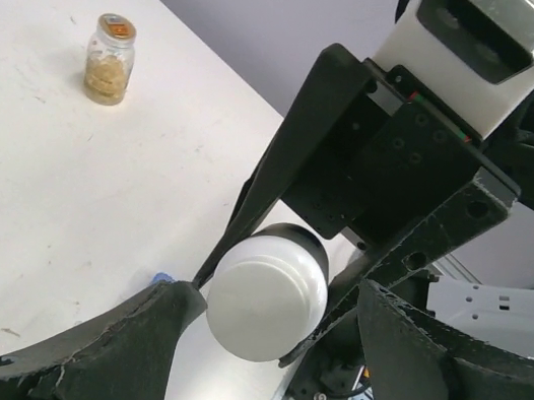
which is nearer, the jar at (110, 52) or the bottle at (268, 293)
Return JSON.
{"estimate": "bottle"}
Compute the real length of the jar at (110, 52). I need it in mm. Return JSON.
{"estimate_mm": 100}
